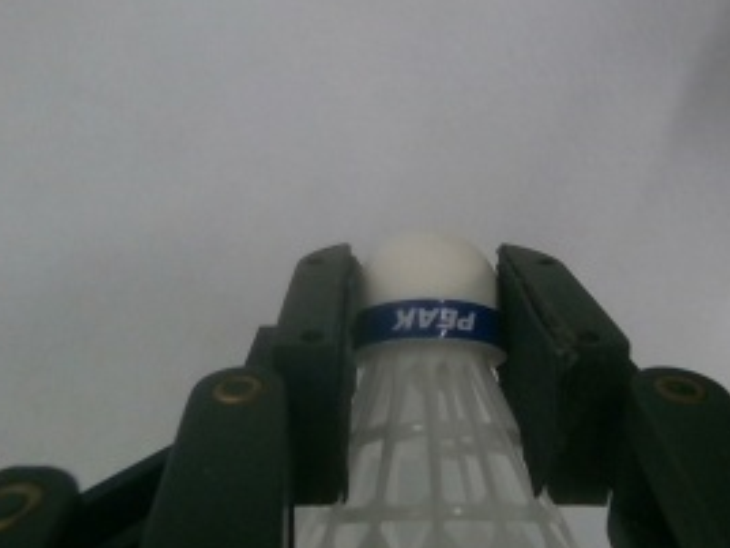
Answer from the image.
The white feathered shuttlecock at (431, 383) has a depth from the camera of 77 mm.
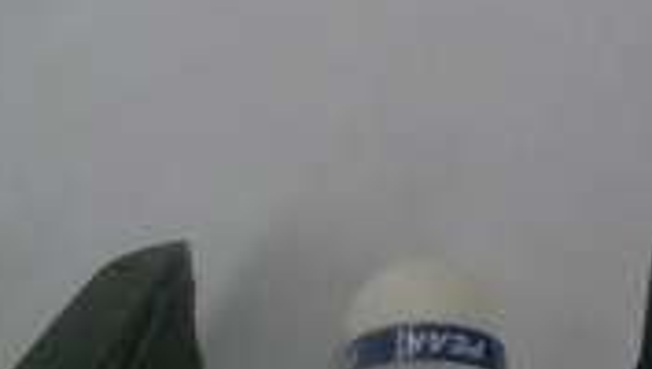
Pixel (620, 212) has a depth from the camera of 160 mm.
